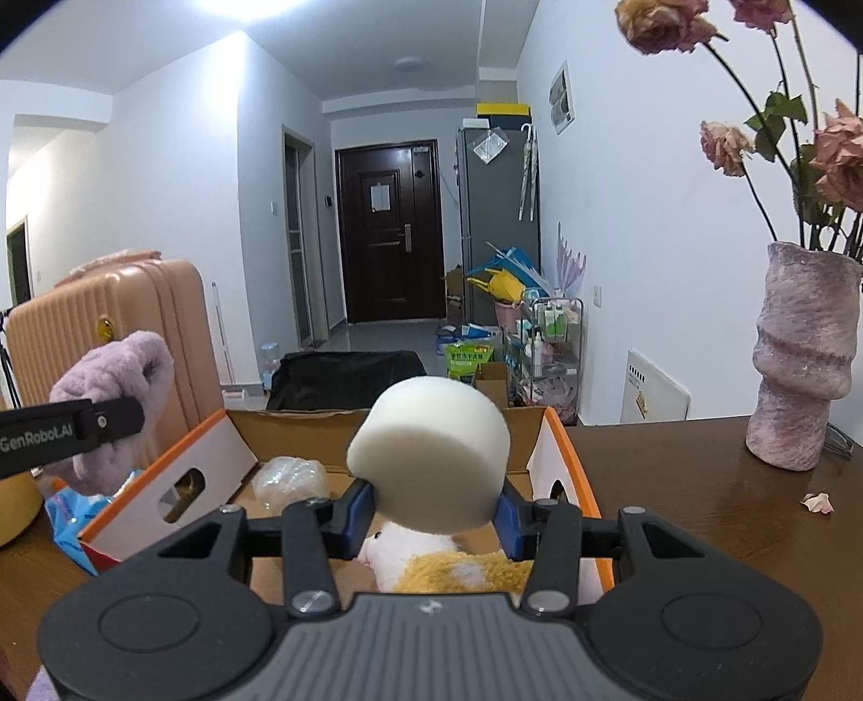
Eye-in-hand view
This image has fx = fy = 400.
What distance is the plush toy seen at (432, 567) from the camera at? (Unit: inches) 7.8 in
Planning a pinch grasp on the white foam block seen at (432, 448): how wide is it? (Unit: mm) 48 mm
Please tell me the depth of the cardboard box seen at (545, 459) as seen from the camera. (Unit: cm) 32.3 cm
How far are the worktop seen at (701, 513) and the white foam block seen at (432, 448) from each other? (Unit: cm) 30.7 cm
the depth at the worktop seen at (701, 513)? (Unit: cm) 28.5 cm
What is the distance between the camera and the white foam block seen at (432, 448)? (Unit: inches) 4.6 in
